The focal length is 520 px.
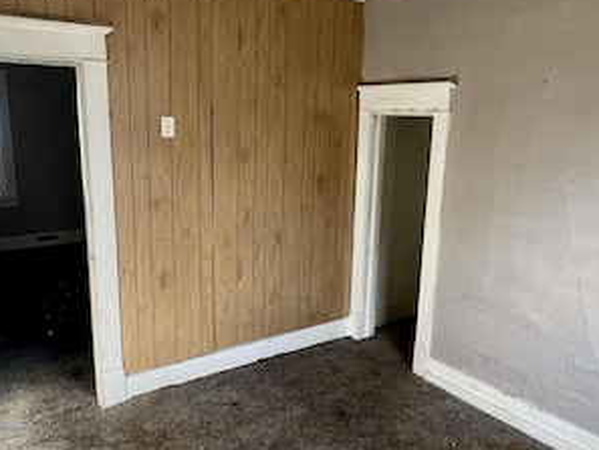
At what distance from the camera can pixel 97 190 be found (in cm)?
266

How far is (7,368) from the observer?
3305 millimetres

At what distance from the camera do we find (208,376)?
3240mm

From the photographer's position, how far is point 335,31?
3.32 m

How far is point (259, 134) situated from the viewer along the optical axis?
315 centimetres

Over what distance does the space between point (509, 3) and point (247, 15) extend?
54.9 inches

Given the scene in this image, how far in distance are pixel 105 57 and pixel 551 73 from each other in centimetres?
212

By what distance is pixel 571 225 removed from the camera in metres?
2.40

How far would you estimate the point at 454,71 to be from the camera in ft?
9.33

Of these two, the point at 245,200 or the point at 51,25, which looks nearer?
the point at 51,25

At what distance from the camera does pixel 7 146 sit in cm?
589

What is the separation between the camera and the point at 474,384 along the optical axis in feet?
9.69

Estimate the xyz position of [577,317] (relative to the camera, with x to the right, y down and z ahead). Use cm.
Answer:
(131, 44, 242)

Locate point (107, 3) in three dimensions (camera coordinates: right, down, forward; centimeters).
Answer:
(-92, -106, 256)

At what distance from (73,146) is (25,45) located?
431 cm

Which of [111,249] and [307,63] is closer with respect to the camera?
[111,249]

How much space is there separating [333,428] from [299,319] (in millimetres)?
1005

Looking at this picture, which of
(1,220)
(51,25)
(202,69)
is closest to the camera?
(51,25)

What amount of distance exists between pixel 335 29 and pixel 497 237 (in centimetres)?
164

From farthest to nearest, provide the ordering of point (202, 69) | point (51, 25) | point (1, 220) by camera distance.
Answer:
point (1, 220) → point (202, 69) → point (51, 25)

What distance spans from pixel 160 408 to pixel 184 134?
1.50 metres

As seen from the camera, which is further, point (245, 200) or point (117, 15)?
point (245, 200)

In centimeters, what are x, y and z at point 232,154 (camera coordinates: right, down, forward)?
(-38, -41, 308)
